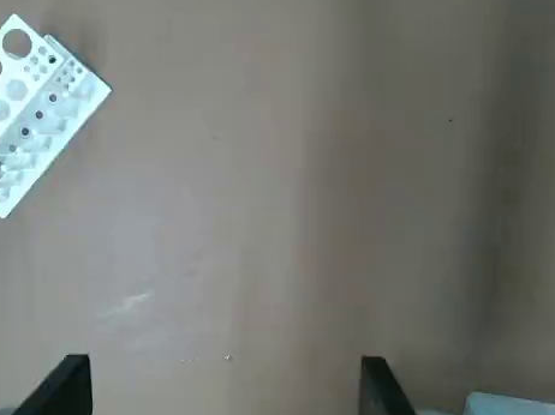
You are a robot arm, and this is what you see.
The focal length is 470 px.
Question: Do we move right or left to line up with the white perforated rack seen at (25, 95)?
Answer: left

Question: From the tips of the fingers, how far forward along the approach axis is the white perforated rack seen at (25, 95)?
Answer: approx. 0.345 m

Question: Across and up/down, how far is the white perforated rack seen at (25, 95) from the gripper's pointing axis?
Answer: 0.236 m left, then 0.131 m up

